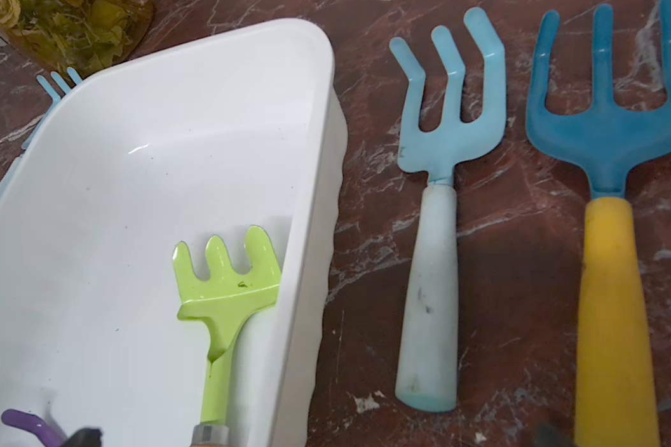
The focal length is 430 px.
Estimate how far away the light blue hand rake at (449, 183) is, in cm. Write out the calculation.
Physical span ≈ 20.1 cm
Edges: (447, 29), (454, 407)
Apparent span = √((454 - 447)² + (407 - 29)²) = 378 px
Depth = focal length × physical span / apparent span = 430 × 20.1 / 378 = 22.9 cm
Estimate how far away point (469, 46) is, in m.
0.287
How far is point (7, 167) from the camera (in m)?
0.486
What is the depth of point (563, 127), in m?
0.225
